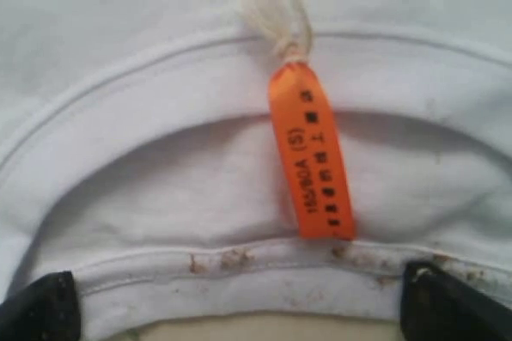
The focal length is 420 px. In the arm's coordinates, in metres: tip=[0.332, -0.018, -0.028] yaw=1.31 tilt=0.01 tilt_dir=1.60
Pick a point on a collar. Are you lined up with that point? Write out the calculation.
Collar: pixel (221, 275)
Spot straight below the gripper: (241, 300)
Error right in the image ≈ -0.006 m
Error up in the image ≈ 0.010 m
Image right, in the arm's axes = (cos(yaw), sin(yaw)) = (cos(1.31), sin(1.31)) = (0.258, 0.966)
Image up, in the arm's axes = (-sin(yaw), cos(yaw)) = (-0.966, 0.258)
Move = error right × image right + error up × image up = -0.006 × (0.258, 0.966) + 0.010 × (-0.966, 0.258) = (-0.011, -0.003) m
New position = tip + move = (0.332, -0.018) + (-0.011, -0.003) = (0.321, -0.021) m
Length of the move = √((-0.011)² + (-0.003)²) = 0.011 m
Lined up (within 0.02 m)? 0.011 < 0.02, so yes
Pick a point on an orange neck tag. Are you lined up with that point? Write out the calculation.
Orange neck tag: pixel (310, 155)
Spot straight below the gripper: (241, 300)
Error right in the image ≈ 0.015 m
Error up in the image ≈ 0.046 m
Image right, in the arm's axes = (cos(yaw), sin(yaw)) = (cos(1.31), sin(1.31)) = (0.258, 0.966)
Image up, in the arm's axes = (-sin(yaw), cos(yaw)) = (-0.966, 0.258)
Move = error right × image right + error up × image up = 0.015 × (0.258, 0.966) + 0.046 × (-0.966, 0.258) = (-0.041, 0.026) m
New position = tip + move = (0.332, -0.018) + (-0.041, 0.026) = (0.291, 0.008) m
Length of the move = √((-0.041)² + 0.026²) = 0.049 m
Lined up (within 0.02 m)? 0.049 ≥ 0.02, so no
